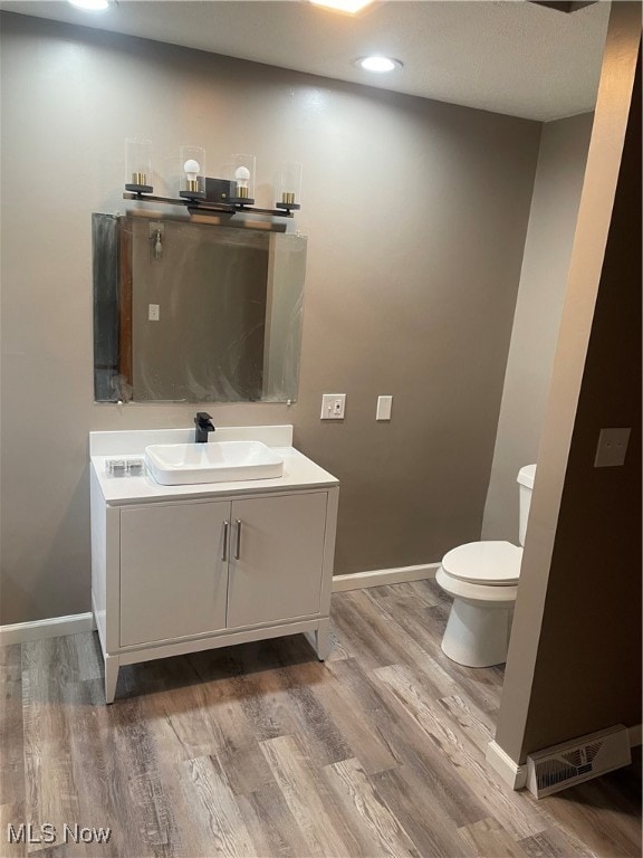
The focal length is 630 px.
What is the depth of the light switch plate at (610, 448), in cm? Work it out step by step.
Opposite edges: (612, 428), (612, 467)
Physical size ≈ 11.6 cm
Size in pixels = 467 − 428 = 39 px
Depth = focal length × physical size / size in pixels = 630 × 11.6 / 39 = 187.4 cm
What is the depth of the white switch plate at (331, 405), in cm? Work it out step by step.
Opposite edges: (332, 393), (332, 420)
Physical size ≈ 12.6 cm
Size in pixels = 420 − 393 = 27 px
Depth = focal length × physical size / size in pixels = 630 × 12.6 / 27 = 294.0 cm
